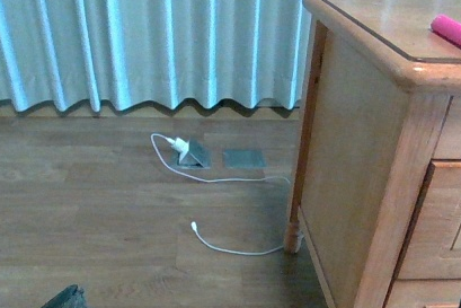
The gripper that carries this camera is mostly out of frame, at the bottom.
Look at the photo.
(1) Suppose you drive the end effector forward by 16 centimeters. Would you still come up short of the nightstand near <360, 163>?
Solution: Yes.
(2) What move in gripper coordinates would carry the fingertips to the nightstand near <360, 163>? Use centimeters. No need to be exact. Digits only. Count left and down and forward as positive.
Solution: [-14, 14, 39]
